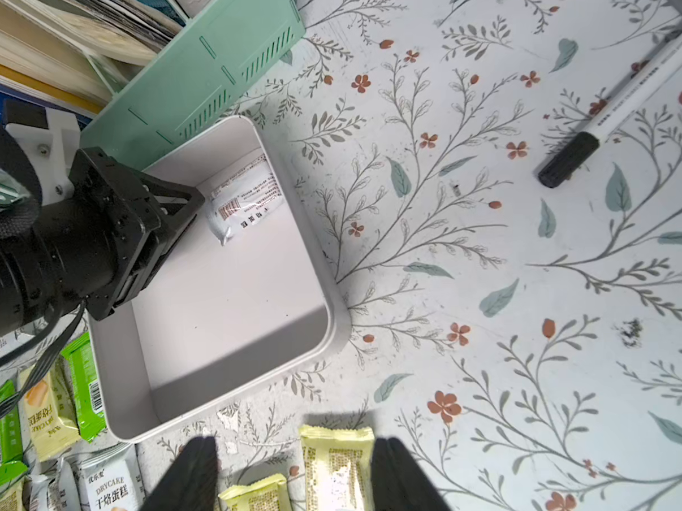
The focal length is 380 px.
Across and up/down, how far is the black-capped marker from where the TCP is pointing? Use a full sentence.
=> For a straight-on approach to the black-capped marker, shift the end effector 21.6 cm right and 5.2 cm up.
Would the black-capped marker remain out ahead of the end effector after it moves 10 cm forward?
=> yes
